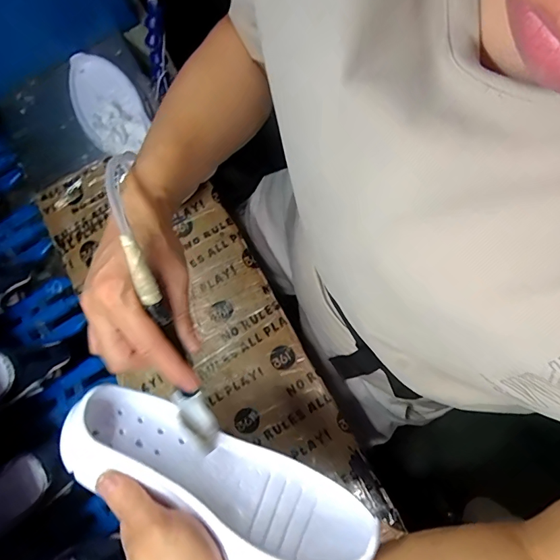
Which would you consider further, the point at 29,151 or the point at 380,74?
the point at 29,151

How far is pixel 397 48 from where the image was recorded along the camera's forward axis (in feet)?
0.629

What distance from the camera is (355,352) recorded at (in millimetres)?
444

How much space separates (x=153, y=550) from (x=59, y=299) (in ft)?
1.623

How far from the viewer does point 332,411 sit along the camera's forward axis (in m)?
0.531

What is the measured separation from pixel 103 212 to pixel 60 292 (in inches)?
5.73

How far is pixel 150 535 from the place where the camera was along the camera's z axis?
0.268 m

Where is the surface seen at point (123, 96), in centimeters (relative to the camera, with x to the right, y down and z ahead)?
(-24.5, -28.7, 66.3)

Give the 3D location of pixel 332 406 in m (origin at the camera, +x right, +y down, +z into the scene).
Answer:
(0.069, 0.167, 0.533)

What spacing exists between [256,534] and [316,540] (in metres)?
0.046

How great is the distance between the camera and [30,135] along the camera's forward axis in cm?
69.1

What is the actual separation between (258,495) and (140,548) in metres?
0.099

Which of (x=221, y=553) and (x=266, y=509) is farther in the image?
(x=266, y=509)

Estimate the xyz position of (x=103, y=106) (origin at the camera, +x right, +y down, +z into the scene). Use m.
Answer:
(-0.269, -0.264, 0.646)

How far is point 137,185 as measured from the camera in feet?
1.086

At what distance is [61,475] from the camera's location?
0.501m

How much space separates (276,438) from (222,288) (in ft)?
0.708

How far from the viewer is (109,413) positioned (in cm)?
35.6

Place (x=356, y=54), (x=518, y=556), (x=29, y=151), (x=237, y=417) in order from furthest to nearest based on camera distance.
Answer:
(x=29, y=151), (x=237, y=417), (x=518, y=556), (x=356, y=54)

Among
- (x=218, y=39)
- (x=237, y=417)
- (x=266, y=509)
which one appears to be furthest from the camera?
(x=237, y=417)

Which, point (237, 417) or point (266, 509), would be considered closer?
point (266, 509)

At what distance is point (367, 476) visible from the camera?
1.638ft

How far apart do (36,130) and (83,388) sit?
424mm
